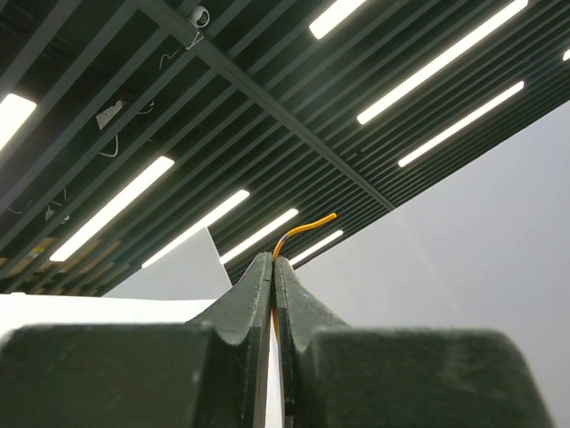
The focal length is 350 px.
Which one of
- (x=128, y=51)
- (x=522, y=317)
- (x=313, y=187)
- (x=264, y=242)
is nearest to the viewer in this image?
(x=522, y=317)

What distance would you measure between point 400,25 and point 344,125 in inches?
26.15

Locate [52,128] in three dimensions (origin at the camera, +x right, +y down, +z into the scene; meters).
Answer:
(-0.964, -0.379, 1.481)

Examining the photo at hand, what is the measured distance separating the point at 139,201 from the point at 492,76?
2.480 m

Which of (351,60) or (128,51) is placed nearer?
(128,51)

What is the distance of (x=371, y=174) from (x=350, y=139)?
1.896 ft

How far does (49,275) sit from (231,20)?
2276mm

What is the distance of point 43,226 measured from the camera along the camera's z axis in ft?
6.739

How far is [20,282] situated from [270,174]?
2.002 meters

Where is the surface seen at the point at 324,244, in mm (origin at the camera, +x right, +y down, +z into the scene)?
(474, 279, 3562)

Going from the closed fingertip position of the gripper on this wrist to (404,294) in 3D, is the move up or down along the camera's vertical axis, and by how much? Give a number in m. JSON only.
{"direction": "down", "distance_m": 0.147}

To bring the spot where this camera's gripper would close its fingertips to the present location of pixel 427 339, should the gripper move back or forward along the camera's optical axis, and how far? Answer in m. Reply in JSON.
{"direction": "back", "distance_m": 0.117}

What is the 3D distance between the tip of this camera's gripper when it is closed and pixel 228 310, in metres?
0.067

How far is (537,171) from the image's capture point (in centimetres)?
65.7

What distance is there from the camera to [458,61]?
84.26 inches

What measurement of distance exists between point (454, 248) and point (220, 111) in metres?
1.381

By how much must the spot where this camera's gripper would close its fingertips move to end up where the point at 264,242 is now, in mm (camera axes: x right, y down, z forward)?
(-129, 214, 3142)

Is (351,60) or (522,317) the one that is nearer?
(522,317)

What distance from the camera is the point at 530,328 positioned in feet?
2.053

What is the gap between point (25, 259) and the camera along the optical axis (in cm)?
234.6

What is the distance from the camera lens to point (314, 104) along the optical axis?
6.574 feet

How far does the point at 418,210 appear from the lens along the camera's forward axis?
2.485ft

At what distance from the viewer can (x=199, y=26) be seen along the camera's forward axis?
4.230ft

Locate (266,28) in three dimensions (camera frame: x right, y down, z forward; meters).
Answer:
(-0.051, -0.853, 1.573)

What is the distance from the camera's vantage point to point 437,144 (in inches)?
111.93

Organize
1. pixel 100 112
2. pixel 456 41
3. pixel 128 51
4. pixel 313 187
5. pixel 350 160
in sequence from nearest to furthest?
pixel 128 51 → pixel 100 112 → pixel 456 41 → pixel 350 160 → pixel 313 187

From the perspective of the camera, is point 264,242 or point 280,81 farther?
point 264,242
